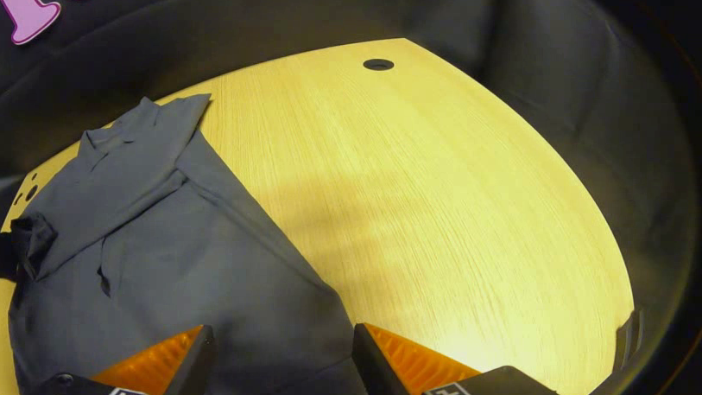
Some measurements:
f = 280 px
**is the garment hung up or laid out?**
It's laid out on the surface, with some creases and folds.

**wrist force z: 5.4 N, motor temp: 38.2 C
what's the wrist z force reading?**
The wrist z force reads 5.4 N.

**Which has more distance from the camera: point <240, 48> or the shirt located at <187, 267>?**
Point <240, 48>

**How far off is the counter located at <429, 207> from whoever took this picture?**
Around 0.266 m

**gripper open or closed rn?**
open, fingers apart

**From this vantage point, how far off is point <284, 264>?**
Around 0.230 m

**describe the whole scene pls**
A dark grey collared shirt lies on the left part of a light wood-grain tabletop, and the rest of the top is mostly bare. Two gripper fingers with orange pads show at the bottom edge, and the surroundings are dark. There's also part of a pink shape in the top left corner.

